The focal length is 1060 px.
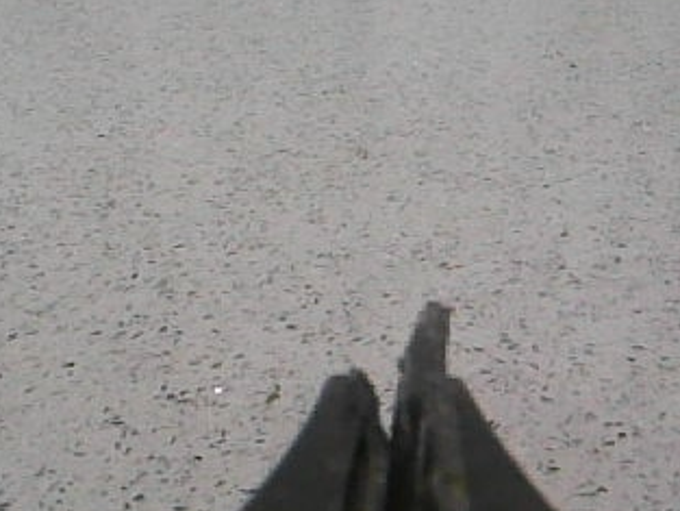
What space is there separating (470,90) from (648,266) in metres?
0.149

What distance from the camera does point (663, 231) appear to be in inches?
12.44

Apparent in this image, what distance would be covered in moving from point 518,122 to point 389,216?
9.0 cm

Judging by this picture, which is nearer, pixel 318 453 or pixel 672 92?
pixel 318 453

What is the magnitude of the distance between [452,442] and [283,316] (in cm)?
18.9

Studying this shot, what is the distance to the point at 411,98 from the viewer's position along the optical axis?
0.419m

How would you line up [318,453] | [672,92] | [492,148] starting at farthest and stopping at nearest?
[672,92] → [492,148] → [318,453]

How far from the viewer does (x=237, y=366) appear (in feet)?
0.864

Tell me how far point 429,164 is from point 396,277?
0.252ft

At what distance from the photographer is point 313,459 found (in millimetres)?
94

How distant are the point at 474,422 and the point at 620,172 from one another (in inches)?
10.59

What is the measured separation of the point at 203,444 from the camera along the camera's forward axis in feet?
0.783

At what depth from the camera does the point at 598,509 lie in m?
0.215

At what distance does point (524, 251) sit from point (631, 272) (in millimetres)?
31

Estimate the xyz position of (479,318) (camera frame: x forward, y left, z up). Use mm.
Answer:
(278, -36, -17)

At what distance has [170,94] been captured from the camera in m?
0.429

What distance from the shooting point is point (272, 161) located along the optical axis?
369 mm

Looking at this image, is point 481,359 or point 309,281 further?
point 309,281

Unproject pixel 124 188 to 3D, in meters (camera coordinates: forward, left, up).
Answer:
(0.355, 0.070, 0.022)

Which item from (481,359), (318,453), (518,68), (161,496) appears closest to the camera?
(318,453)

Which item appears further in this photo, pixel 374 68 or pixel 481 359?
pixel 374 68

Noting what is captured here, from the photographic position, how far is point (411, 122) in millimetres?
397

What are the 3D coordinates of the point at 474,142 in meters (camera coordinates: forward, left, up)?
(0.379, -0.048, 0.041)
